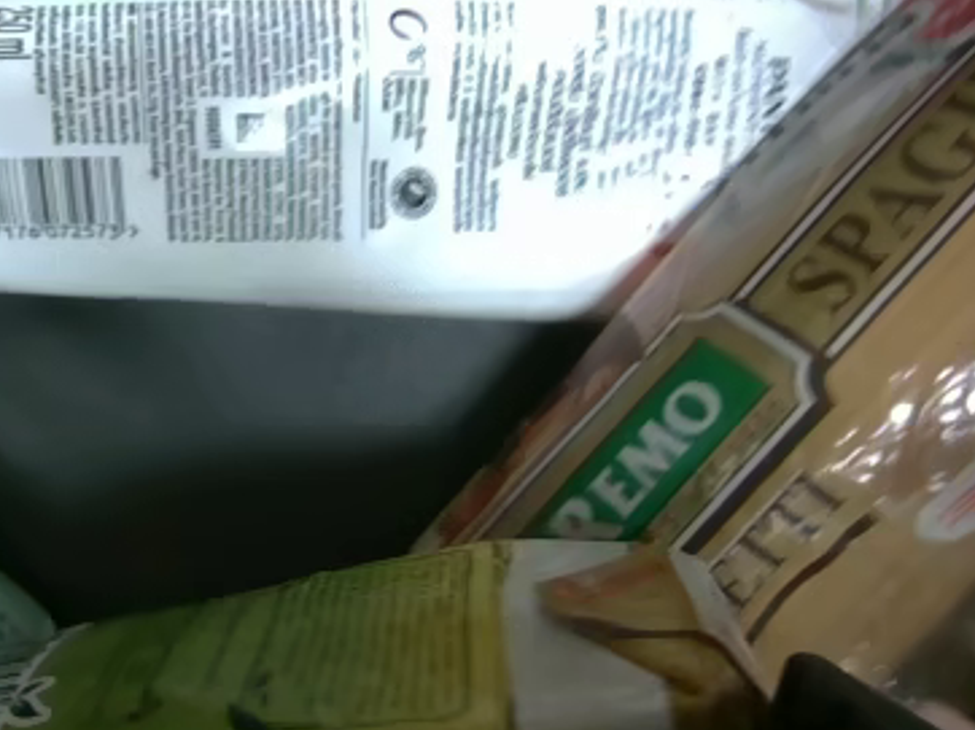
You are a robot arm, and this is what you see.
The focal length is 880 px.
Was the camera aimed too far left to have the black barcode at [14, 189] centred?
no
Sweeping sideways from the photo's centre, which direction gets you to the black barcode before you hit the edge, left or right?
left
